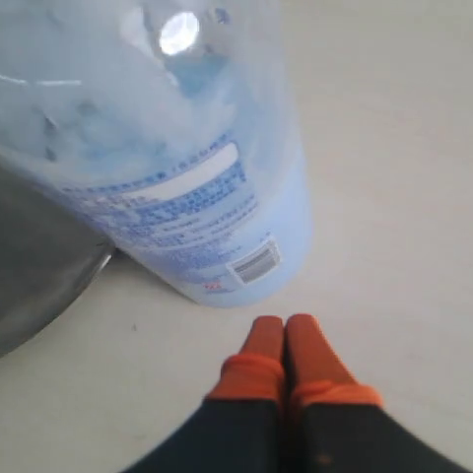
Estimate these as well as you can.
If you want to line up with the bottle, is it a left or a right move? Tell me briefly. Left!
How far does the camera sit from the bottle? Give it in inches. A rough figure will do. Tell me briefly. Maybe 4 in.
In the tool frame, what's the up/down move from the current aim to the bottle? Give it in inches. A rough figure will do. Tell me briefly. That's 2 in up, gripper frame.
